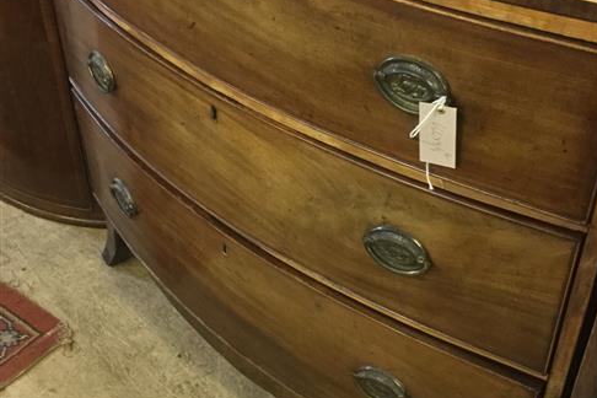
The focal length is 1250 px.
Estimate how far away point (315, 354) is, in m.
1.79
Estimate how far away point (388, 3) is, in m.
1.36
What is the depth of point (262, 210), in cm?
170.2
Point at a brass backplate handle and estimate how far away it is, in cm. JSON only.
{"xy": [409, 82], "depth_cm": 140.1}
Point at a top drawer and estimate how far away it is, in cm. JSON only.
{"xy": [348, 46], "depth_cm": 142.9}
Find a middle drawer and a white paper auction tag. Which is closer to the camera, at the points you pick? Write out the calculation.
Middle drawer: pixel (328, 203), depth ~ 159.3 cm
White paper auction tag: pixel (437, 135), depth ~ 141.3 cm
Comparison: 141.3 < 159.3
Closer: white paper auction tag
